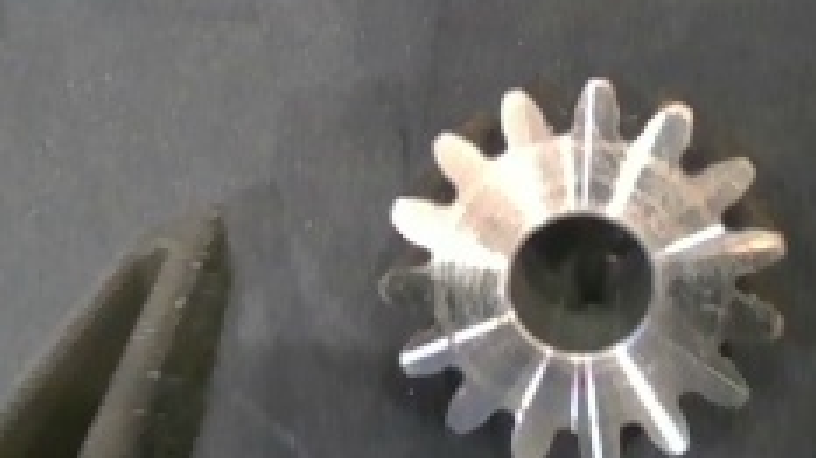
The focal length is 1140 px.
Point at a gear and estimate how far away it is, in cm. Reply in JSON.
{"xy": [572, 284], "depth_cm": 12.3}
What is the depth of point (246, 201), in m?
0.145
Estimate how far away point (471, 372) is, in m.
0.123
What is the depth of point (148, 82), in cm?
14.2
